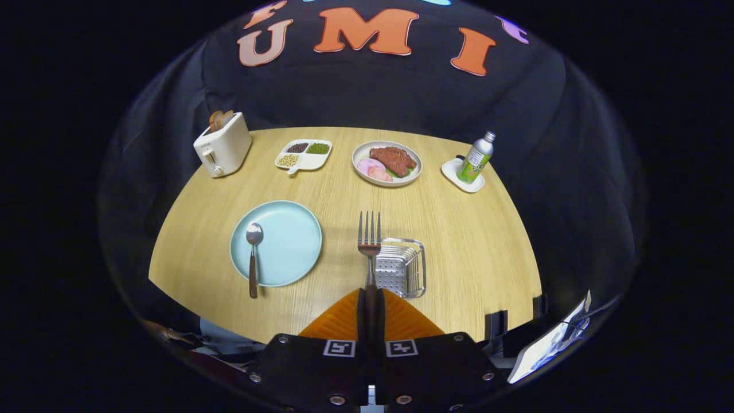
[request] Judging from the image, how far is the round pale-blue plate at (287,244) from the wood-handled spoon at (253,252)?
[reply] 0.07 m
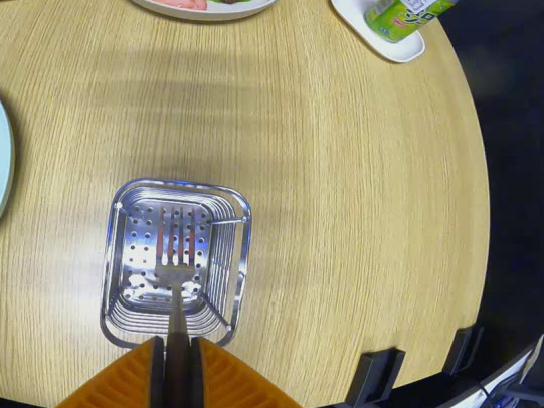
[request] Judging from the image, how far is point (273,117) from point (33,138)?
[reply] 0.22 m
